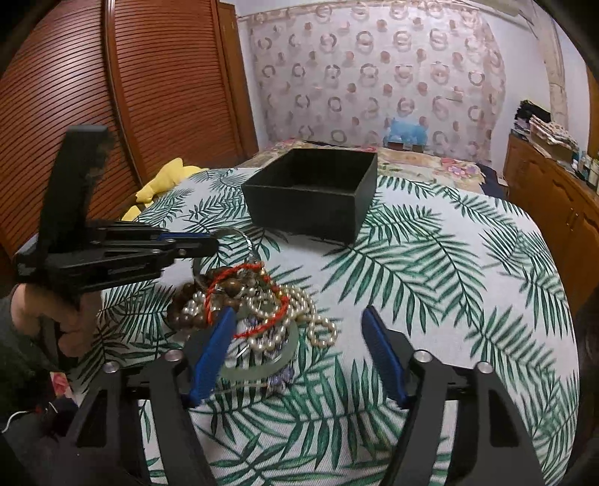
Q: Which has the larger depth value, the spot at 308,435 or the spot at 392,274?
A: the spot at 392,274
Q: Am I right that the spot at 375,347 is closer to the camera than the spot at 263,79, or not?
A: yes
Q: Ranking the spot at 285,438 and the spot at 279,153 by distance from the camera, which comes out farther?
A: the spot at 279,153
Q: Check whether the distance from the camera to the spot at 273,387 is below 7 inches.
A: yes
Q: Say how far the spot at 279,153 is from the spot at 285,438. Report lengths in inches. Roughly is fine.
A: 56 inches
